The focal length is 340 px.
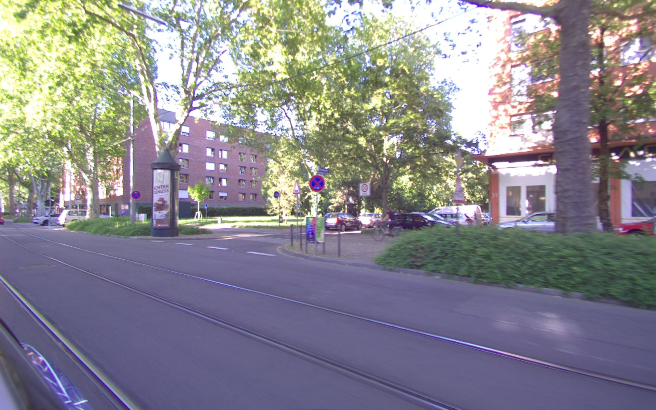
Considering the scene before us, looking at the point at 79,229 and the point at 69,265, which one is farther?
the point at 79,229

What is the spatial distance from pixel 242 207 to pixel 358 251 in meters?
68.8

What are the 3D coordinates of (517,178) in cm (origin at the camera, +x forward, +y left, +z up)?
(1953, -1114, 141)

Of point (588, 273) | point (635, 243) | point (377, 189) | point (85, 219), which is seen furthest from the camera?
point (85, 219)

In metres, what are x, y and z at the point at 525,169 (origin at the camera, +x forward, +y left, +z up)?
(19.24, -11.45, 1.88)

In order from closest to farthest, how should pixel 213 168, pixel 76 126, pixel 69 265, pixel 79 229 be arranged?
pixel 69 265 < pixel 79 229 < pixel 76 126 < pixel 213 168

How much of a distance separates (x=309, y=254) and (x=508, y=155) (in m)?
14.1

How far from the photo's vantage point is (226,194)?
75.4m

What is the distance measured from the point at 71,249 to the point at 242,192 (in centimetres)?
6440

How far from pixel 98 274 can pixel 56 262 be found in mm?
3596

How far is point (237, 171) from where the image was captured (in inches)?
3063

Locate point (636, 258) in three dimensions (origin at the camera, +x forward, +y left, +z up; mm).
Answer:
(6416, -5904, -990)

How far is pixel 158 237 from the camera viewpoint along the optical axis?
67.1 ft

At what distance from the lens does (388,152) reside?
20.9 metres

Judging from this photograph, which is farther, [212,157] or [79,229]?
[212,157]

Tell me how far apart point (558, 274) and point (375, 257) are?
443 cm

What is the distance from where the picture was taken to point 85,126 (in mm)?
37195

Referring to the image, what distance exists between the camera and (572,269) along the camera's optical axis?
6.59 metres

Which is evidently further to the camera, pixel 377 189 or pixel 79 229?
pixel 79 229

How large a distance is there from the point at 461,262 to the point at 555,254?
1.84 metres

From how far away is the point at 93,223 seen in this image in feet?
96.7

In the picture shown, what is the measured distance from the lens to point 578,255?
6775 mm

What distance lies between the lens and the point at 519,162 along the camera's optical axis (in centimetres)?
1931
